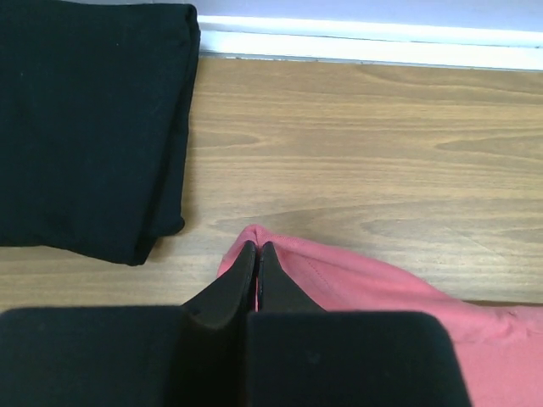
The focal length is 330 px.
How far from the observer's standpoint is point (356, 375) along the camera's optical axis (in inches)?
1.15

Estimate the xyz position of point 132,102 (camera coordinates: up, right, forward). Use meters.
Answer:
(0.078, -0.104, 0.244)

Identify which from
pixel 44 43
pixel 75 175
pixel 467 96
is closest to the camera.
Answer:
pixel 75 175

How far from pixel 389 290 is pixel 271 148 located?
14.7cm

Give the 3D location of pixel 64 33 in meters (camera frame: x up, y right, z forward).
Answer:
(0.136, -0.164, 0.256)

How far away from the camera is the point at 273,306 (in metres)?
0.08

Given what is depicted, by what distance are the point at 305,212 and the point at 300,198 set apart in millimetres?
12

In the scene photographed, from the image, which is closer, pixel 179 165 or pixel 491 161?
pixel 179 165

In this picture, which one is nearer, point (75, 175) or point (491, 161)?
point (75, 175)

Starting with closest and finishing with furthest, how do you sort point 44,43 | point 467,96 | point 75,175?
point 75,175 → point 44,43 → point 467,96

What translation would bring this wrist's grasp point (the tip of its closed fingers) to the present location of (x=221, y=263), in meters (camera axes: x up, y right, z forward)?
(-0.024, -0.033, 0.103)

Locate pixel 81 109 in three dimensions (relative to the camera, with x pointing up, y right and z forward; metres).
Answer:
(0.073, -0.143, 0.245)

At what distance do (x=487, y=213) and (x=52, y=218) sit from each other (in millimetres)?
330

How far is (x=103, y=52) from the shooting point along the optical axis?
25.3 centimetres

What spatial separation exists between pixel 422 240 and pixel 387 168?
2.54 inches

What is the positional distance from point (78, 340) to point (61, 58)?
29.4 cm

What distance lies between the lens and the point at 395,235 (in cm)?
26.6

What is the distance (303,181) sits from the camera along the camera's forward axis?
27.2cm

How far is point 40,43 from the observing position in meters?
0.26

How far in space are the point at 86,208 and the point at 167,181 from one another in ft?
0.19

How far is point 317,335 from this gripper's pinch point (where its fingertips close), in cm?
11.8

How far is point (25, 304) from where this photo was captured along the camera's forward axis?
0.26 m

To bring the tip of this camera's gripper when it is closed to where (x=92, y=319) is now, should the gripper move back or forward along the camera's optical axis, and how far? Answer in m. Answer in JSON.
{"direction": "back", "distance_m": 0.116}

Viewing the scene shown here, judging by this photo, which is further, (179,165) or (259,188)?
(259,188)

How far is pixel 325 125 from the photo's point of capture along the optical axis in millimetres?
278

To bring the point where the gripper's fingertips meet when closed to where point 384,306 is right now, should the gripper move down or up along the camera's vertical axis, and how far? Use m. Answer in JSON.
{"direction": "down", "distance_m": 0.057}

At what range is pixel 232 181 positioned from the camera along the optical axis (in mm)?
272
